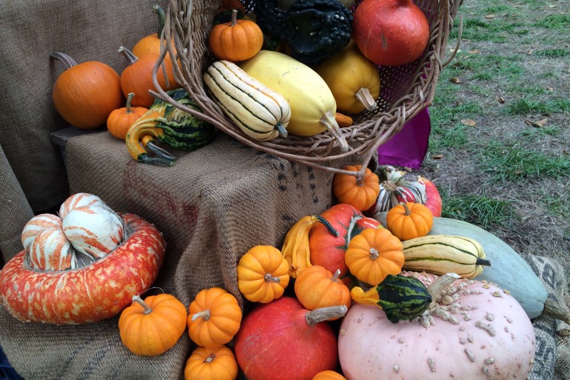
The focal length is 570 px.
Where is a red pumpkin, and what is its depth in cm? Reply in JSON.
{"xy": [337, 244], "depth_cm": 94.3}
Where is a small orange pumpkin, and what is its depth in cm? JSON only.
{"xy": [152, 324], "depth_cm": 78.8}
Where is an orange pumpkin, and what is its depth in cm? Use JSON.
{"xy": [86, 92], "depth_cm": 102.0}
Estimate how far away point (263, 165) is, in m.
0.88
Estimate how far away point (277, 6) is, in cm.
95.4
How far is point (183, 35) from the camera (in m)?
0.84
